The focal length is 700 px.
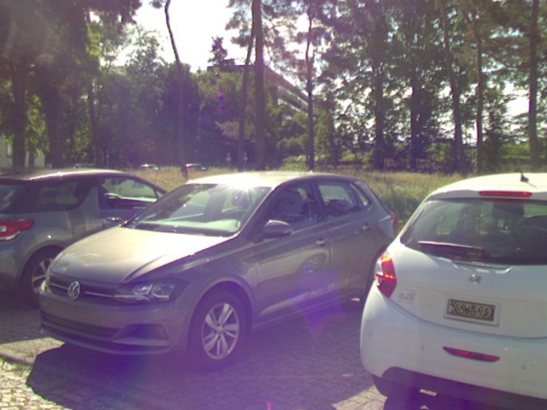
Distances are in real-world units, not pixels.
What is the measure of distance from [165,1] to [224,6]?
46.4 feet

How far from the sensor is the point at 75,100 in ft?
69.3

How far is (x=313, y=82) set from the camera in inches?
2200

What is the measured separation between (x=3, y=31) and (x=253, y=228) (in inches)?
643

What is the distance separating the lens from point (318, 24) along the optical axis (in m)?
58.2

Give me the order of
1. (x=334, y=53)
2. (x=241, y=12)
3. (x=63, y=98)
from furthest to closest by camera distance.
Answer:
1. (x=241, y=12)
2. (x=334, y=53)
3. (x=63, y=98)

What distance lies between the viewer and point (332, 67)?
60.9 m

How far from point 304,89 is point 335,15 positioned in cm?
800

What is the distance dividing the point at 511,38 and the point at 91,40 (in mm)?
36833

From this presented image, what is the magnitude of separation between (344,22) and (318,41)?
8.49ft

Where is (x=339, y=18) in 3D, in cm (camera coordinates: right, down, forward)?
(564, -1567, 5972)

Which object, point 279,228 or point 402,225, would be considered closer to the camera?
point 402,225

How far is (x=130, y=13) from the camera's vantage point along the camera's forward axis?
21110 mm

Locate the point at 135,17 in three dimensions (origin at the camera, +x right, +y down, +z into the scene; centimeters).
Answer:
(-440, -576, 2146)

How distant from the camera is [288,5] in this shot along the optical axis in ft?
197

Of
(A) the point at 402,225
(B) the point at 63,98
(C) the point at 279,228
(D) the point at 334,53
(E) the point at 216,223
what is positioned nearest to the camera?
(A) the point at 402,225

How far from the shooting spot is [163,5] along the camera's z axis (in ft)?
175

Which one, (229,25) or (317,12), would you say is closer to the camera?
(317,12)

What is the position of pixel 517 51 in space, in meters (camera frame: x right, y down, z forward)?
(19.49, -12.07, 56.88)

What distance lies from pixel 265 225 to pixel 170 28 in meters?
45.8

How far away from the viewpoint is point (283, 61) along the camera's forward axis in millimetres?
64137

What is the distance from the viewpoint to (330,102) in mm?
57115

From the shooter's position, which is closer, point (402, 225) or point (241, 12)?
point (402, 225)
